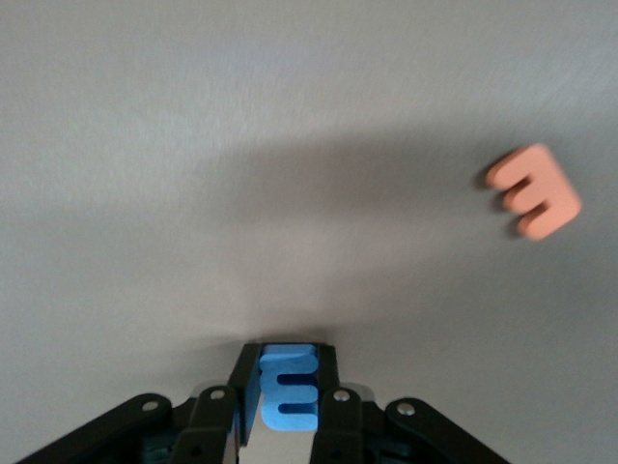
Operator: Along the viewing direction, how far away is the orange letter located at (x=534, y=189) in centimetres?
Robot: Approximately 14 cm.
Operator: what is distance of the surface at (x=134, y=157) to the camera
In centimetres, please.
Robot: The surface at (x=134, y=157) sits about 15 cm away.
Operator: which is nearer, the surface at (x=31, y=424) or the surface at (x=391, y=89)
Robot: It's the surface at (x=391, y=89).
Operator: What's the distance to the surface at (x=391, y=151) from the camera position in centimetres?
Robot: 14 cm.
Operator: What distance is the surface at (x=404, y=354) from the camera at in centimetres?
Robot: The depth is 16 cm.
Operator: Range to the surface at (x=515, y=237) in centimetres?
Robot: Somewhere near 15 cm.
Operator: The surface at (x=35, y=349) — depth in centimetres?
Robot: 17 cm or so.
